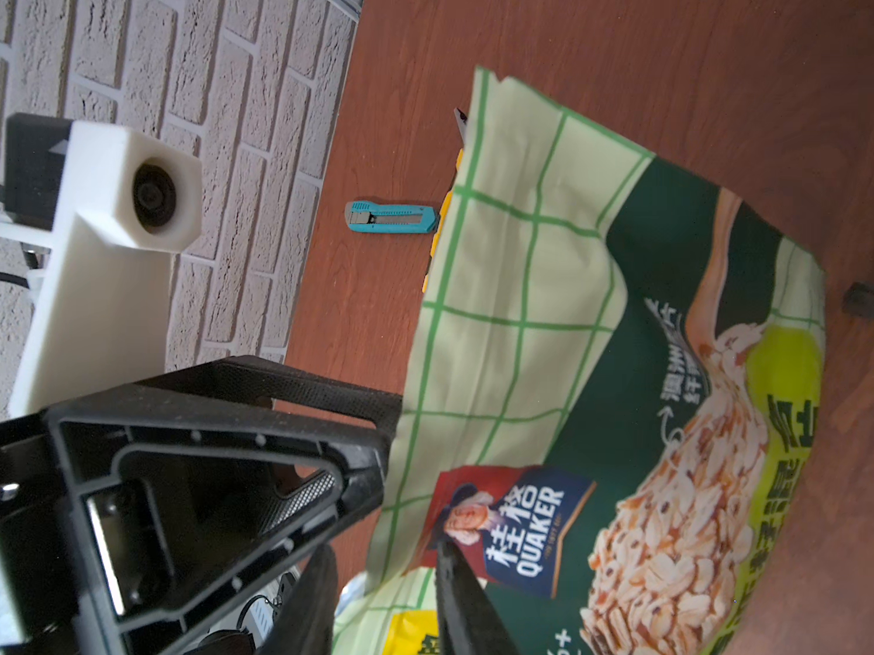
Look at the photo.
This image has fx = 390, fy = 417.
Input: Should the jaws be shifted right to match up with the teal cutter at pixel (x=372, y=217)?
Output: no
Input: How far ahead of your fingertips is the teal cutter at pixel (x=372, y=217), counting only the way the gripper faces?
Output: 16.1 in
